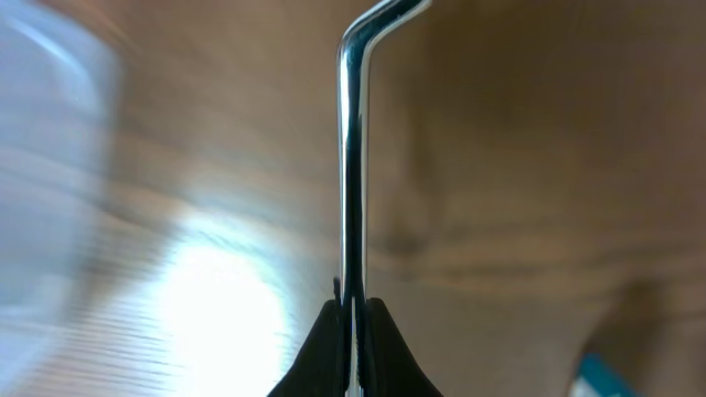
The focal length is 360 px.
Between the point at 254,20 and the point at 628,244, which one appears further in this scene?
the point at 628,244

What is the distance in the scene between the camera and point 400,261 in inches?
7.66

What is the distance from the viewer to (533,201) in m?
0.19

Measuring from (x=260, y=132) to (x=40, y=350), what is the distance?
17.7cm

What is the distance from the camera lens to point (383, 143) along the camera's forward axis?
0.18m

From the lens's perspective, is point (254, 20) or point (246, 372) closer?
point (254, 20)

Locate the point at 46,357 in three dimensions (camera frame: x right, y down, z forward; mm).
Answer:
(-171, 91, 201)

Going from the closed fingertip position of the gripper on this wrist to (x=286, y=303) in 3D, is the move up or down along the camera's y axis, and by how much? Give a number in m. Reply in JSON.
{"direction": "down", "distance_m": 0.024}

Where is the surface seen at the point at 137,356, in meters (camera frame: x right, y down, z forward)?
(-0.121, 0.091, 0.202)

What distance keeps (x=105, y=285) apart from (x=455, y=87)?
0.21 meters

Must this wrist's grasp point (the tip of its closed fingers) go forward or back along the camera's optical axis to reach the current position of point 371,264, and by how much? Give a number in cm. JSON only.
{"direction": "forward", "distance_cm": 9.9}

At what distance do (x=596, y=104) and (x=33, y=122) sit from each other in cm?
28.0

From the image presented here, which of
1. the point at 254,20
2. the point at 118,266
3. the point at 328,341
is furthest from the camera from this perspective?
the point at 118,266

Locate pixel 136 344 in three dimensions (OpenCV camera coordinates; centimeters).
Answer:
(-12.1, 8.4, 20.0)

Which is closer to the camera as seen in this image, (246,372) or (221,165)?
(221,165)

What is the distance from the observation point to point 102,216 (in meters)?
0.18

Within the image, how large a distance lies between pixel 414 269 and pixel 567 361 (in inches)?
4.40

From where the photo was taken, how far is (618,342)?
0.685 feet

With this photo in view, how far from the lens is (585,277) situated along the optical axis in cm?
20.0

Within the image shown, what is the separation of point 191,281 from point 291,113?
106 millimetres

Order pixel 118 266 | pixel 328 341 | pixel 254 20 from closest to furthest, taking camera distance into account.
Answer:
pixel 328 341 < pixel 254 20 < pixel 118 266

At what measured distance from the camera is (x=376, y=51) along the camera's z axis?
0.562 feet

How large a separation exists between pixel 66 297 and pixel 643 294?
323 millimetres

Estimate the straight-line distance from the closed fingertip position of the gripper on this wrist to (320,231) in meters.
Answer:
0.10

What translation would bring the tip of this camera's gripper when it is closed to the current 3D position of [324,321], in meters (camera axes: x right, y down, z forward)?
(-0.005, -0.008, -0.017)

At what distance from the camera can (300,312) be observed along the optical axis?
0.654 feet

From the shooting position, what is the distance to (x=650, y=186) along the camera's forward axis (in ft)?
0.62
